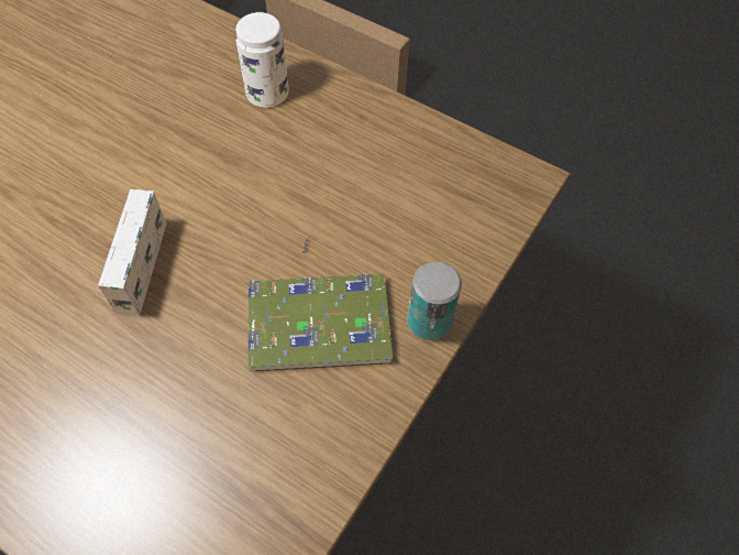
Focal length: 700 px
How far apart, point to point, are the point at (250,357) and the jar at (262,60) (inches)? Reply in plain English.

I'd say 19.8in.

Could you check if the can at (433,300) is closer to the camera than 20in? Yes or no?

no

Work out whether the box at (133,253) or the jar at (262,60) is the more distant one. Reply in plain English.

The jar lies farther out.

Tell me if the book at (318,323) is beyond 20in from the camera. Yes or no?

yes

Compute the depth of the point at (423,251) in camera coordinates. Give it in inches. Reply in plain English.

It's about 43.8in away.

